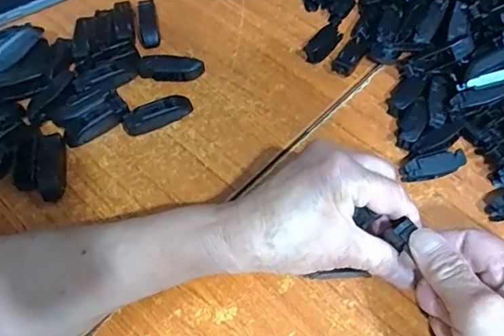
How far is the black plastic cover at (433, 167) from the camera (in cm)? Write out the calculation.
Edges: (399, 173), (466, 158)
True size ≈ 5.3 cm
Size in the image = √((466 − 399)² + (173 − 158)²) = 69 px
Focal length ≈ 470 px
Distance = focal length × true size / size in the image = 470 × 5.3 / 69 = 36.1 cm
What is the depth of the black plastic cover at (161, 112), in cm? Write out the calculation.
Edges: (122, 127), (190, 102)
True size ≈ 6.0 cm
Size in the image = √((190 − 122)² + (127 − 102)²) = 72 px
Distance = focal length × true size / size in the image = 470 × 6.0 / 72 = 39.2 cm
